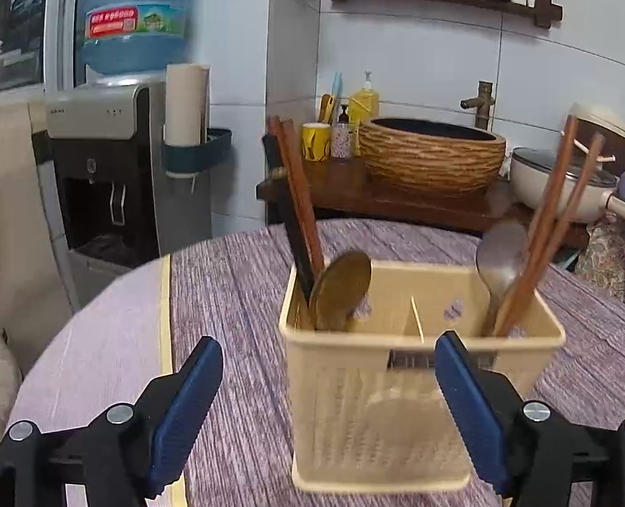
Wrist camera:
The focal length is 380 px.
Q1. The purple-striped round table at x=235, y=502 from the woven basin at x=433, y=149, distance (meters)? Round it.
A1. 0.73 meters

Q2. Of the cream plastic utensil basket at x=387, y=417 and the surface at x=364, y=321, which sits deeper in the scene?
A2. the surface at x=364, y=321

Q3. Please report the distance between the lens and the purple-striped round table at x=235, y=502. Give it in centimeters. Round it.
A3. 22 centimeters

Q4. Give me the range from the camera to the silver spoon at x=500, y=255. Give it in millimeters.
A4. 196 millimeters

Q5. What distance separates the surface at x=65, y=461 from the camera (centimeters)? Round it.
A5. 6 centimeters

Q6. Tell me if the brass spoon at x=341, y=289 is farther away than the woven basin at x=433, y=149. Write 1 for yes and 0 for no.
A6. 0

